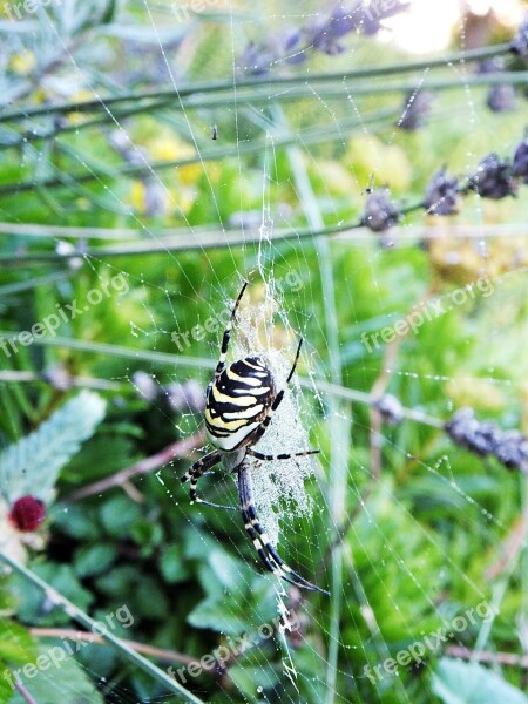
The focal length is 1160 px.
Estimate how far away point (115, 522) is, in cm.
19.1
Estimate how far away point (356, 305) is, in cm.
24.2
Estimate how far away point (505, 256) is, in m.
0.23
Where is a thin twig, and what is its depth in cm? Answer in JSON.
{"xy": [140, 467], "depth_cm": 19.3}
